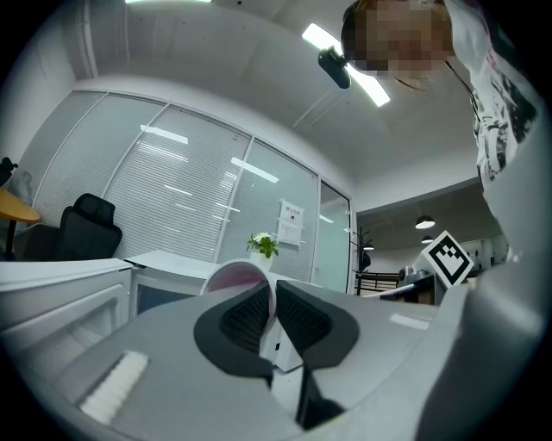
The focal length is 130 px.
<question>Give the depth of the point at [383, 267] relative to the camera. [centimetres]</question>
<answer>Roughly 213.9 centimetres from the viewpoint.</answer>
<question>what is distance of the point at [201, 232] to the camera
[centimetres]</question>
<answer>95.8 centimetres from the camera.</answer>
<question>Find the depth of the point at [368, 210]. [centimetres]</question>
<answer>Somewhere near 207.3 centimetres.</answer>
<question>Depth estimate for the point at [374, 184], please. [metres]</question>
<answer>Estimated at 2.052 metres.</answer>
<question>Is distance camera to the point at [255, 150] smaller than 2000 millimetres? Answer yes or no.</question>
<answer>Yes</answer>
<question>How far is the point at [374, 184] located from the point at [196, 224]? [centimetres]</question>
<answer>The distance is about 284.5 centimetres.</answer>
